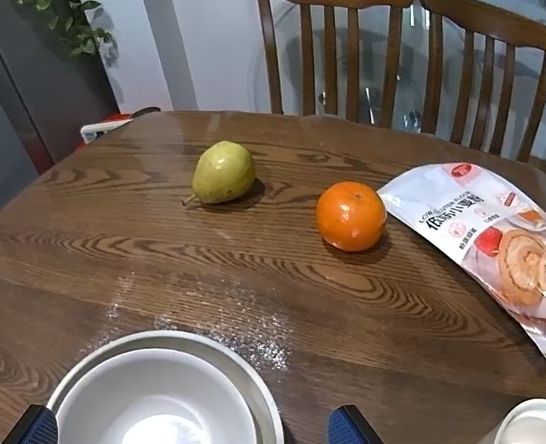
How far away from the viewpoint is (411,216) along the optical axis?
0.334 metres

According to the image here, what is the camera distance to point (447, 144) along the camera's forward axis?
45.0 centimetres

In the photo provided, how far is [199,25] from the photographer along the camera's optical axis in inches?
46.95

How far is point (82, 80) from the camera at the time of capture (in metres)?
1.122

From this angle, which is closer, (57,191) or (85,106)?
(57,191)

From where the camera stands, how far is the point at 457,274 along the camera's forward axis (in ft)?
1.005

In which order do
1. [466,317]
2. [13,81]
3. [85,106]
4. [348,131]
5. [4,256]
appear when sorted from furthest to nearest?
1. [85,106]
2. [13,81]
3. [348,131]
4. [4,256]
5. [466,317]

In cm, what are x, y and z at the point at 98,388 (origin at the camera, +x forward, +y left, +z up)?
(18.7, 10.1, -9.5)

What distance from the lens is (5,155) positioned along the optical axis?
3.164 feet

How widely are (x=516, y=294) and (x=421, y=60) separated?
3.437ft

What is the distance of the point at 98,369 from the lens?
0.186 m

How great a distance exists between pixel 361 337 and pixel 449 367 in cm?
7.4

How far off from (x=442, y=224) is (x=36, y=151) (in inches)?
43.69

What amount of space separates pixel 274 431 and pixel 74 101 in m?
1.264

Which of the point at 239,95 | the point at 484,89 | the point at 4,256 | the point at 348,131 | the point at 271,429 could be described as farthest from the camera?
the point at 239,95

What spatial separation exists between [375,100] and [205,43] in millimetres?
610

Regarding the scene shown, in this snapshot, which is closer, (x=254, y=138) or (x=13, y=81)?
(x=254, y=138)

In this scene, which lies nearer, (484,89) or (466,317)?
(466,317)

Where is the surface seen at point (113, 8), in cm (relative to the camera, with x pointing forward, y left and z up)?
(100.6, 45.4, 72.3)

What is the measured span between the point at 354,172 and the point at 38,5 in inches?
40.34

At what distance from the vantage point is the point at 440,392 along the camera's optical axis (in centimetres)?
23.2

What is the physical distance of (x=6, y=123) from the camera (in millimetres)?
866

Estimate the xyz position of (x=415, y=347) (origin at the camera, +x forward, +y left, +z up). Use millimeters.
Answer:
(258, -110, -87)
